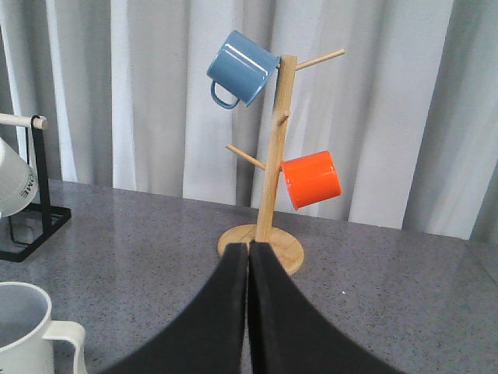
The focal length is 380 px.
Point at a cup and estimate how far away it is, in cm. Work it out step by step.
Position in the image: (243, 66)
Opposite edges: (214, 59), (261, 88)
Size in the image = sqrt((261 - 214)^2 + (88 - 59)^2) = 55 px
Real size: about 6.7 cm
Distance from the camera = focal length * real size / size in the image = 380 * 6.7 / 55 = 46.3 cm
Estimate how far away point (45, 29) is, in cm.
65.8
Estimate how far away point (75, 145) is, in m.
0.717
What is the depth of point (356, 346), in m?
0.065
